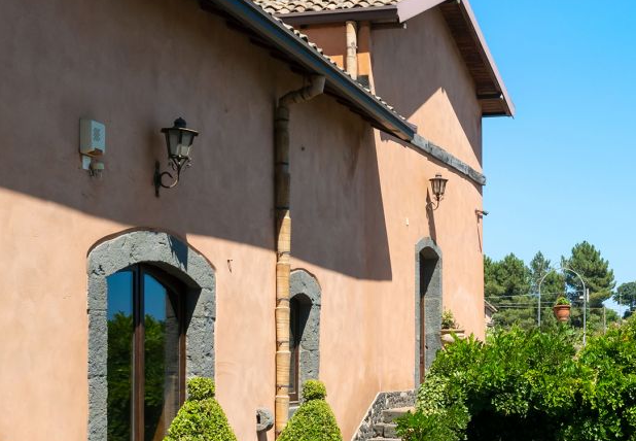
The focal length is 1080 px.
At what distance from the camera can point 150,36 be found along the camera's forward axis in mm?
8836

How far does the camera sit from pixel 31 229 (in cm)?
730

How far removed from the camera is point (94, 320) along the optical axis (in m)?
7.94

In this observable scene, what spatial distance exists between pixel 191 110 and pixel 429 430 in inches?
186

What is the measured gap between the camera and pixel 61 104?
25.2 feet

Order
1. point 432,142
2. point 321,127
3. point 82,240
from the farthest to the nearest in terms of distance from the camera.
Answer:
1. point 432,142
2. point 321,127
3. point 82,240

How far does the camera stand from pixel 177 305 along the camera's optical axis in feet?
30.3

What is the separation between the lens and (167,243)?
881 centimetres

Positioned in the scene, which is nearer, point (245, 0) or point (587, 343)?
point (245, 0)

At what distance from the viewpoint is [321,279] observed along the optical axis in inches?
477

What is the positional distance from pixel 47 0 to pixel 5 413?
9.15ft

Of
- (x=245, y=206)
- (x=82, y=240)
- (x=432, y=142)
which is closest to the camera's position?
(x=82, y=240)

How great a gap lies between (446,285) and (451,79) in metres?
3.29

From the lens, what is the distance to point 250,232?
1036cm

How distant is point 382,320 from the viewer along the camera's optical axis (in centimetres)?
1403

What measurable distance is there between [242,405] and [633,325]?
17.0ft

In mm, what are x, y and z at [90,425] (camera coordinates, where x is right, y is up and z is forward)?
(-1630, -1471, 7865)

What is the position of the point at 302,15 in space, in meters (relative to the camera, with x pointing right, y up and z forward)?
(-0.18, 2.50, 13.53)

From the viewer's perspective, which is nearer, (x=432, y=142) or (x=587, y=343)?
(x=587, y=343)

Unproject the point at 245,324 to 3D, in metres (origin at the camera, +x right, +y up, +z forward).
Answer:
(-0.67, -0.97, 10.18)

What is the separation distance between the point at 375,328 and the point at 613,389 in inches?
132

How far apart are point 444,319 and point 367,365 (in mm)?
2903

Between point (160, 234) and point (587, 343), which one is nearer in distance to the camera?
point (160, 234)
